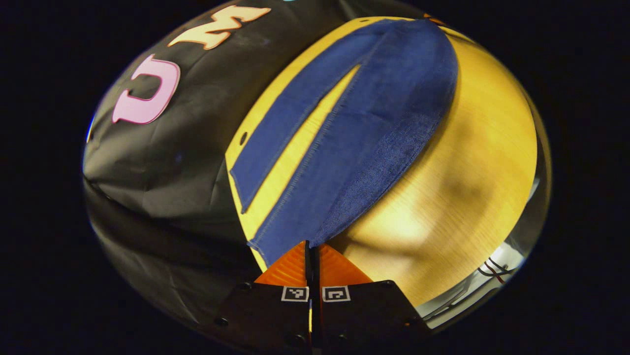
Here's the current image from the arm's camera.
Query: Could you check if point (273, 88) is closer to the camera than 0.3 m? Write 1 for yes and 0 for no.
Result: 0
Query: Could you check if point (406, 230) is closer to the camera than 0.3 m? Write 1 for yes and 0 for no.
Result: 1
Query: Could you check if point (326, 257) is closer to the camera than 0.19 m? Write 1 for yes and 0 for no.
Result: 1
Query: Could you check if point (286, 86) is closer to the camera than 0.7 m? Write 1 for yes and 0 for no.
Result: 1
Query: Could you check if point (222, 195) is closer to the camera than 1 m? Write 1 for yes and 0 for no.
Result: 1
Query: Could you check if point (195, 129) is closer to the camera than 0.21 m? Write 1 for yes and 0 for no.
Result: 0
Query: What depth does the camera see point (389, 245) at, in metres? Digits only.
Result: 0.142
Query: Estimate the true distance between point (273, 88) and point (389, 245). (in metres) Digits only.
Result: 0.634
